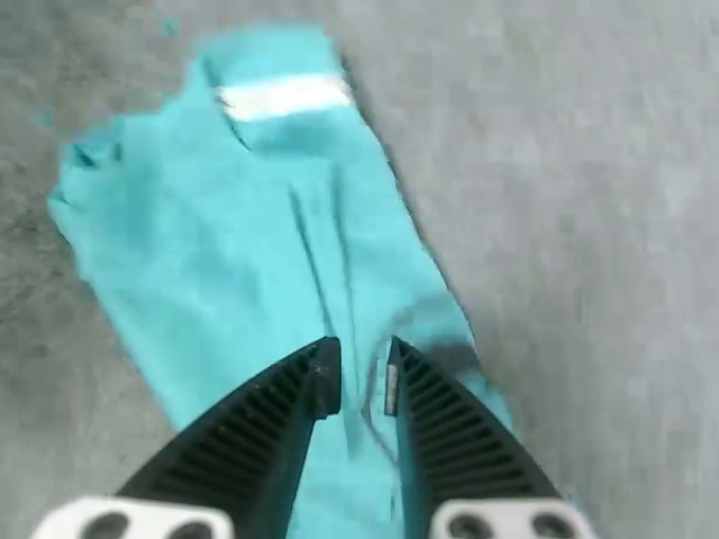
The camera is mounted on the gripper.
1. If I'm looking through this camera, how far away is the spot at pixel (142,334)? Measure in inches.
7.7
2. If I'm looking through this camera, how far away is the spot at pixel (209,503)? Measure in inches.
3.1
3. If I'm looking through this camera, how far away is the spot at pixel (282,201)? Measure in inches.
7.9
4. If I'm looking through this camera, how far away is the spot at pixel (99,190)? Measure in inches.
7.4
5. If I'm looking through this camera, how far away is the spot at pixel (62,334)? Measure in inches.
7.6
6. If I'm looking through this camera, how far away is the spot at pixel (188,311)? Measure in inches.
7.8
